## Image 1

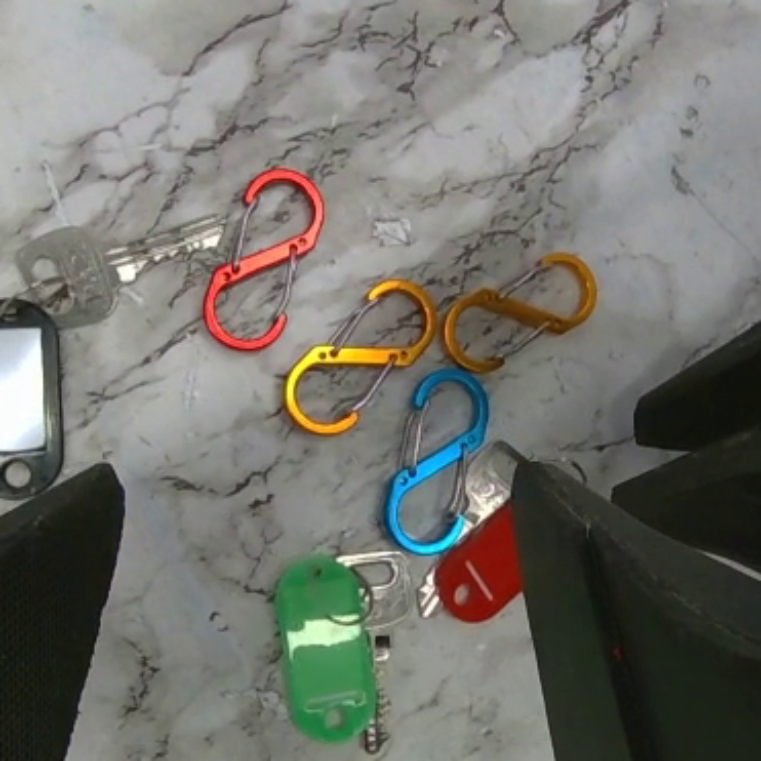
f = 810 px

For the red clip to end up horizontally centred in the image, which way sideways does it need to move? right
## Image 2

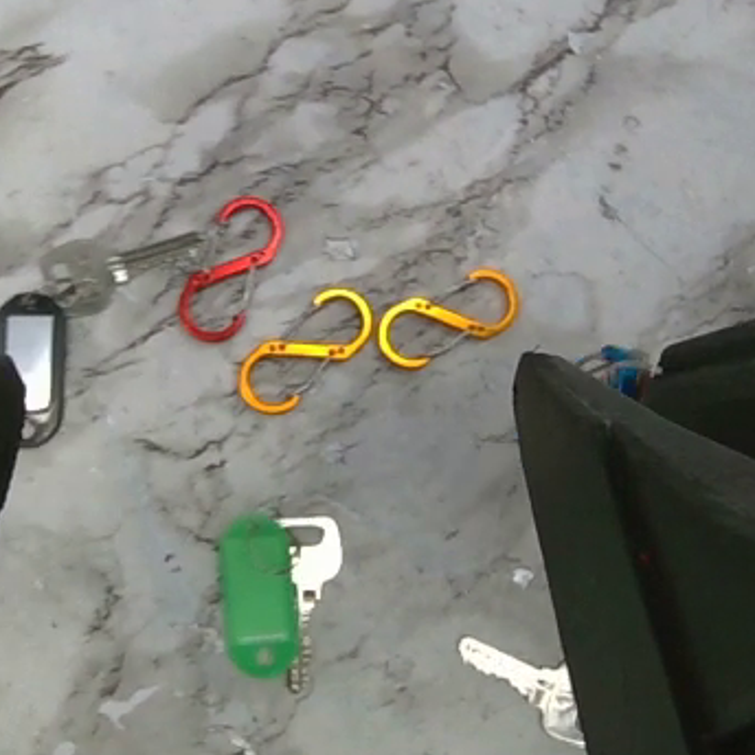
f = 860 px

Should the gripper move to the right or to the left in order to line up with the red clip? left
